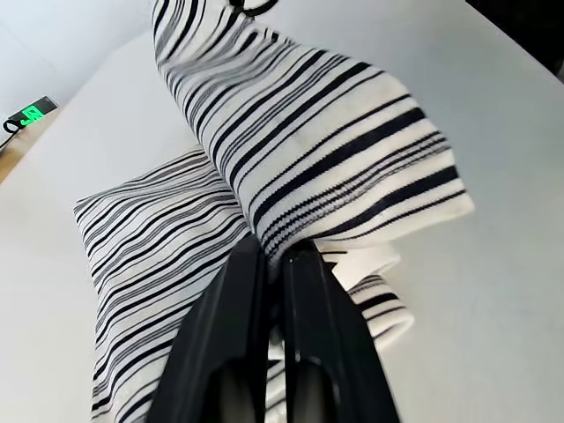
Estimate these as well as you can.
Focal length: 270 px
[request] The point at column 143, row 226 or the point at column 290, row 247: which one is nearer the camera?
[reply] point at column 290, row 247
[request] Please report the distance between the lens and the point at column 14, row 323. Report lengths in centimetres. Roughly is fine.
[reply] 21
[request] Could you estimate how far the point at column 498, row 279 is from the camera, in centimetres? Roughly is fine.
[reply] 12
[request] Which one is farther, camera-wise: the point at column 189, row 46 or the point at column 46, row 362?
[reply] point at column 46, row 362
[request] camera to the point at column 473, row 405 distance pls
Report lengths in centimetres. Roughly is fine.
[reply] 10
